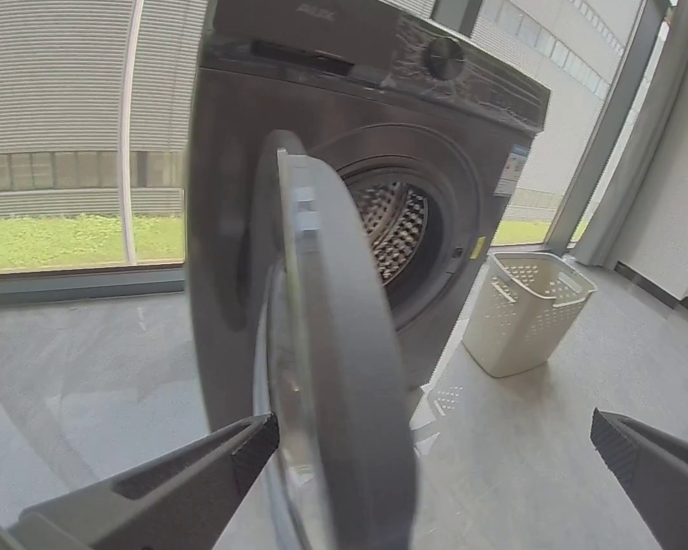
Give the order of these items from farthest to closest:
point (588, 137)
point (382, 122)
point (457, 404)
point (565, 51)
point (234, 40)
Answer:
point (588, 137) > point (565, 51) > point (457, 404) > point (382, 122) > point (234, 40)

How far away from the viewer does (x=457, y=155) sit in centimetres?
49.2

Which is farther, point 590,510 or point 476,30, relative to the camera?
point 476,30

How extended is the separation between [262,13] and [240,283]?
1.077 ft

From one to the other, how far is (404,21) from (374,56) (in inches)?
2.59

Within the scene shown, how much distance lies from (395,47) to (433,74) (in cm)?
6.7

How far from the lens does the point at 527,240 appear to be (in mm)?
1915

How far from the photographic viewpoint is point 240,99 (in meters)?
0.33

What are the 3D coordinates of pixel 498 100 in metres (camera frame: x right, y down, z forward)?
(0.235, -0.279, 0.446)

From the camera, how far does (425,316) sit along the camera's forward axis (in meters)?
0.71

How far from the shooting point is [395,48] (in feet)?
1.15

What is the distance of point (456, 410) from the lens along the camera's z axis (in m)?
0.86

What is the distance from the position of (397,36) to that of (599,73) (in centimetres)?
182.3

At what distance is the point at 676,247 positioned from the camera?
1.59m

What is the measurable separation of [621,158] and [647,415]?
5.612 feet

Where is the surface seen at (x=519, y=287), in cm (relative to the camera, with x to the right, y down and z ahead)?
(47.9, 4.0, 83.3)

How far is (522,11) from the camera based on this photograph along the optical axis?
91.4 cm

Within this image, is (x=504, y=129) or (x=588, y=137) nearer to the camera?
(x=504, y=129)

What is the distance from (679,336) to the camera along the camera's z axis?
1.35 metres

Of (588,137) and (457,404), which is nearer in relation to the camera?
(457,404)

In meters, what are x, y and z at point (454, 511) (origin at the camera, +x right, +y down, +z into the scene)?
(0.212, 0.525, 0.618)

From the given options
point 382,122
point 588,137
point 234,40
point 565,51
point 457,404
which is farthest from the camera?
point 588,137

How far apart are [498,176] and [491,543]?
76.7 centimetres
